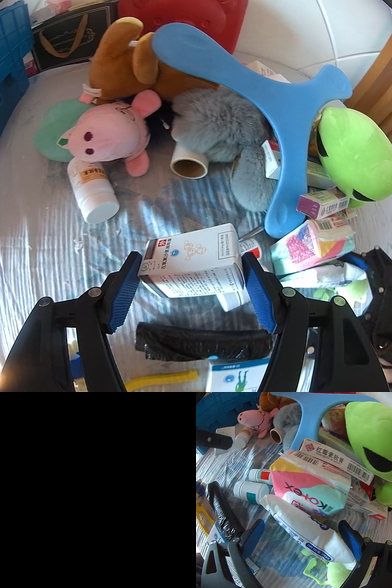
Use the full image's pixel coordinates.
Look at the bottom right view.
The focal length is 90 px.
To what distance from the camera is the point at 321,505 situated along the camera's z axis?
7.4 cm

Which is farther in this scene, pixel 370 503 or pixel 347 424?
pixel 370 503

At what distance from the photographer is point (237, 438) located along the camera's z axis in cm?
19.8

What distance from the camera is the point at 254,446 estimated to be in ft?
0.746

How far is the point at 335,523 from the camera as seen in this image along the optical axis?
0.132 m

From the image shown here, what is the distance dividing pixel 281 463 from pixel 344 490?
5.8cm

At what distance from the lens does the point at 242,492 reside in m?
0.133

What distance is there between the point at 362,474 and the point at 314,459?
0.062 metres

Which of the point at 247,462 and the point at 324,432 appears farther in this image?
the point at 247,462

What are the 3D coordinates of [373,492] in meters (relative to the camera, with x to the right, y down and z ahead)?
(0.139, 0.003, 0.117)

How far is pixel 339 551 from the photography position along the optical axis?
5.9 cm

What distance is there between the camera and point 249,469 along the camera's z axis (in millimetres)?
187

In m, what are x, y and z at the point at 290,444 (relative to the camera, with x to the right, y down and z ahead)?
(-0.007, -0.081, 0.149)

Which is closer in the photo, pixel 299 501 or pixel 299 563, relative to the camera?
pixel 299 501

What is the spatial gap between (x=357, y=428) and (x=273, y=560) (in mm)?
215

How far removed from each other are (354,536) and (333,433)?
0.527ft

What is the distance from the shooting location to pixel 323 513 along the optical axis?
7.9cm
